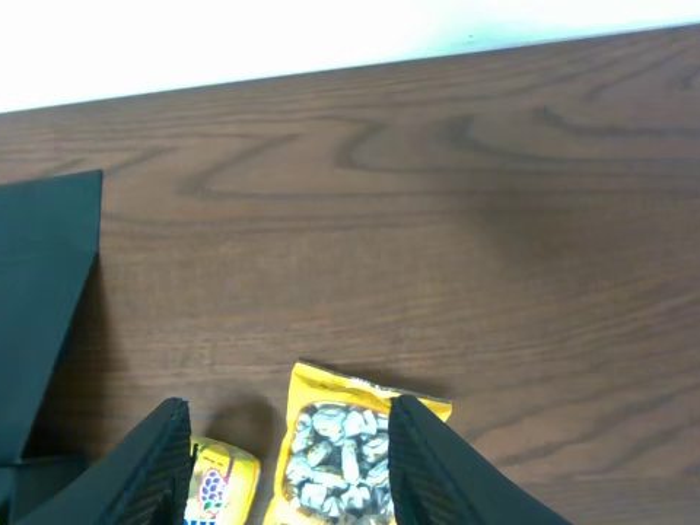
Should the end effector go left or right so it's aligned with the yellow packet at (x=331, y=474)? Answer: right
After going 100 millimeters forward, am I still short of the yellow packet at (x=331, y=474)? Write 1 for yes and 0 for no. Answer: 1
